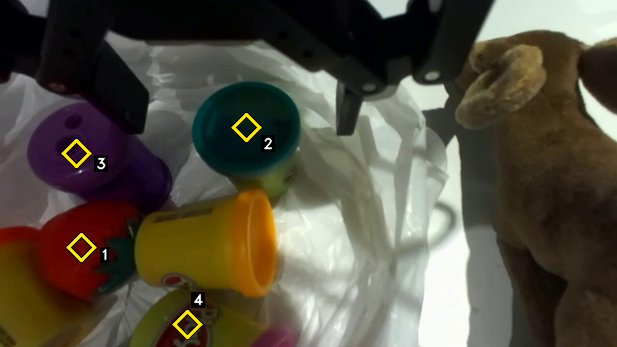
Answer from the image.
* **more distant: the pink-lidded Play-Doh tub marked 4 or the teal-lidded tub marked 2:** teal-lidded tub
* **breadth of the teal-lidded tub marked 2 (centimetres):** 5.0
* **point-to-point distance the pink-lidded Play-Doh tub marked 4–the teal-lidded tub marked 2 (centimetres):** 8.8
